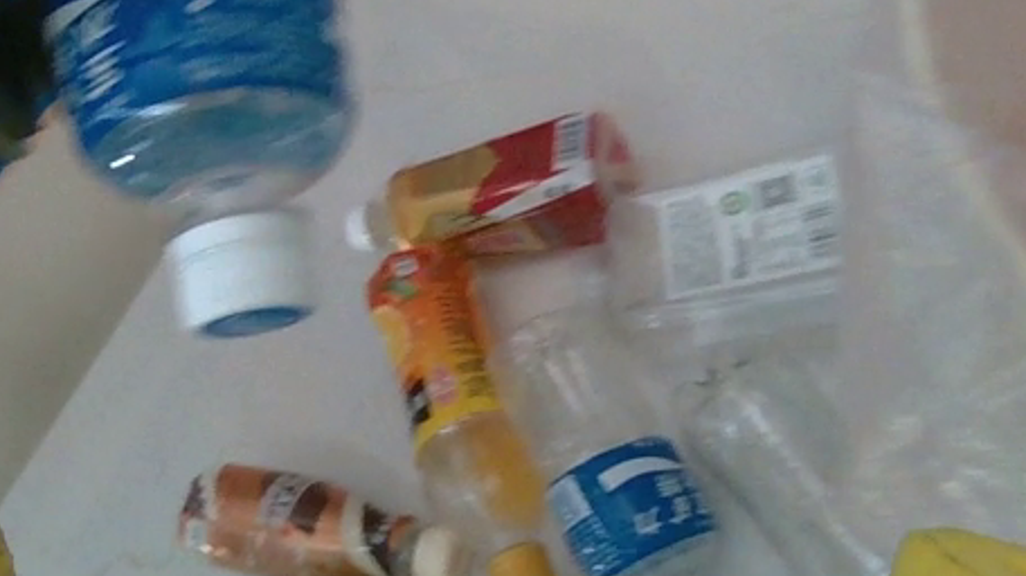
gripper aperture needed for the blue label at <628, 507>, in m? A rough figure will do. 0.06
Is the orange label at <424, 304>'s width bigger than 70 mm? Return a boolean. false
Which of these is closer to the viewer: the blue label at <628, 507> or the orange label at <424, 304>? blue label
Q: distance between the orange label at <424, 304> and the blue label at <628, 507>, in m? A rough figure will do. 0.17
